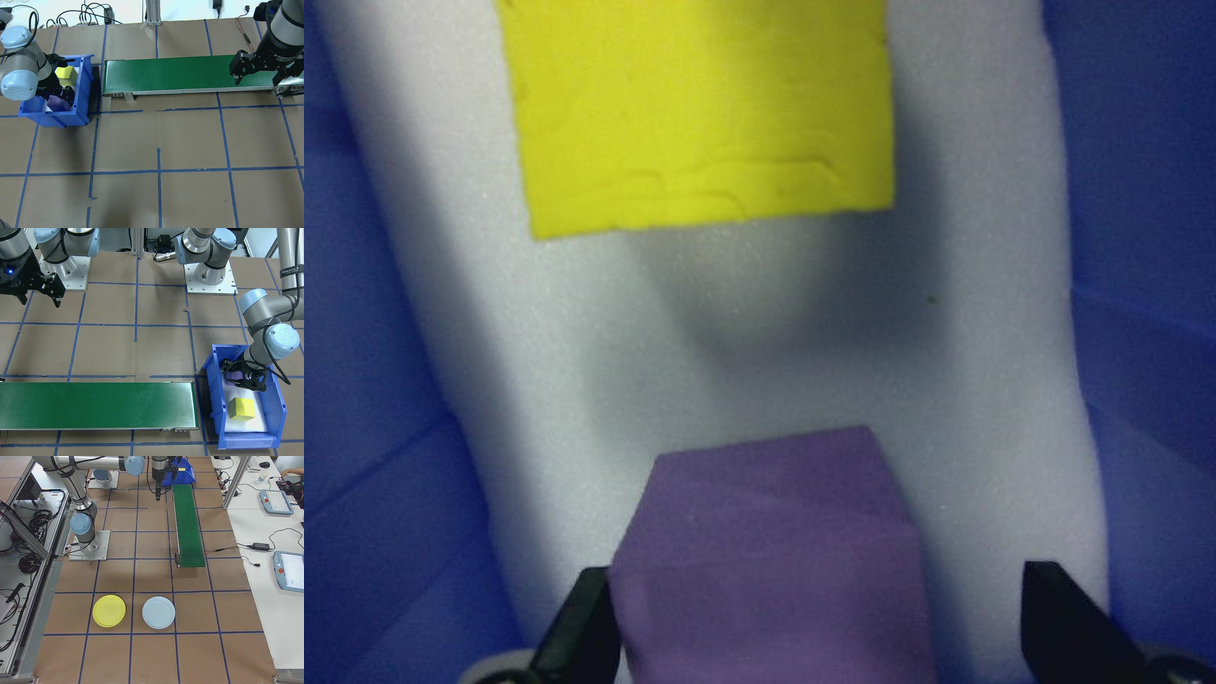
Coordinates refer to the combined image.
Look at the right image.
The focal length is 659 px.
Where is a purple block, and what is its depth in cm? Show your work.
Location: (775, 570)
Endpoints: (612, 587), (921, 552)
Apparent span = sqrt((921 - 612)^2 + (587 - 552)^2) = 311 px
True span: about 5.8 cm
Distance = focal length * true span / apparent span = 659 * 5.8 / 311 = 12.3 cm
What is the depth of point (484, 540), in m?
0.184
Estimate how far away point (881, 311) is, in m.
0.173
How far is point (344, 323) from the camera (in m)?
0.150
